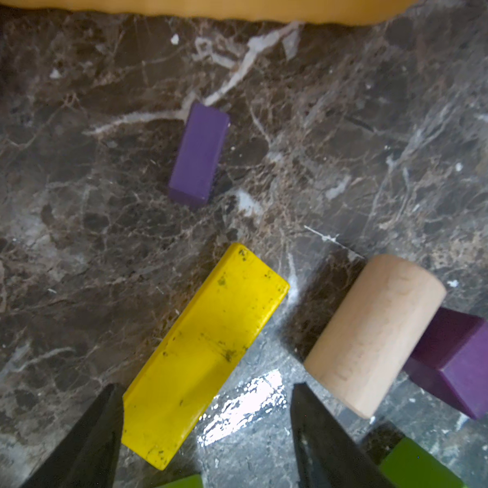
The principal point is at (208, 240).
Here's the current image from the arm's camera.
what's the x/y/z offset of the wooden cylinder from the fingertips in centimeters? camera axes: x right, y down, z forward (6.6, -1.6, 1.3)
Please provide the x, y, z coordinates, in centimeters, of the yellow bar in a frame centered at the closed fingertips of the gripper and aligned with the camera (x right, y down, z forward). (-0.1, -0.7, 1.8)
